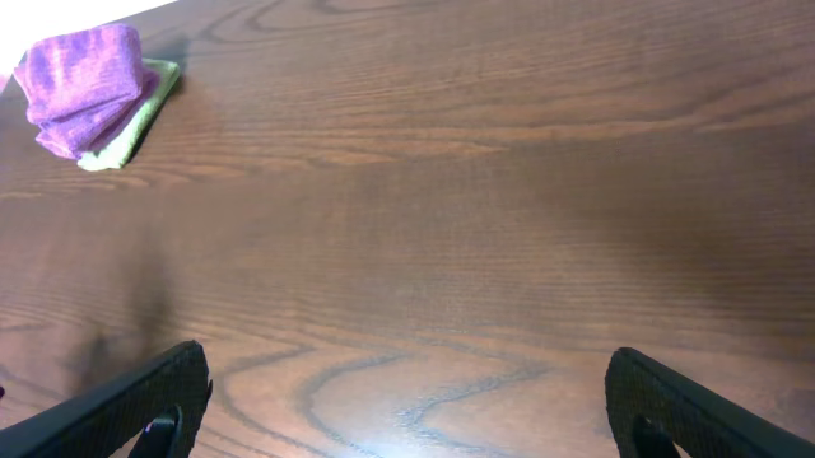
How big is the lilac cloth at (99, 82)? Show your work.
Physical span ≈ 15.4 cm
Opposite edges: (26, 113), (143, 65)
Apparent span = √((143 − 26)² + (113 − 65)²) = 126 px
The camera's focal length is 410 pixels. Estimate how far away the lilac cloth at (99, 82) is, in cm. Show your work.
Distance = focal length × physical span / apparent span = 410 × 15.4 / 126 = 50.1 cm
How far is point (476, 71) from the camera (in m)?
0.402
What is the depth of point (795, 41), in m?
0.308
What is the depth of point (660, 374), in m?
0.078
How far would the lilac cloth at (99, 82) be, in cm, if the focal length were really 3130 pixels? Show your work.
Distance = focal length × physical span / apparent span = 3130 × 15.4 / 126 = 382.6 cm
